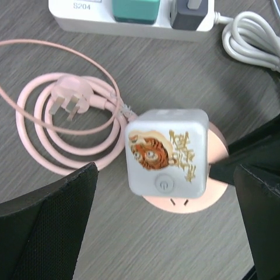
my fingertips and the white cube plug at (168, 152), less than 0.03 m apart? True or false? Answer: true
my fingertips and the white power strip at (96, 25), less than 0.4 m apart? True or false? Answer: true
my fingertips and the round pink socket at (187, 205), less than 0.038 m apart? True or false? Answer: false
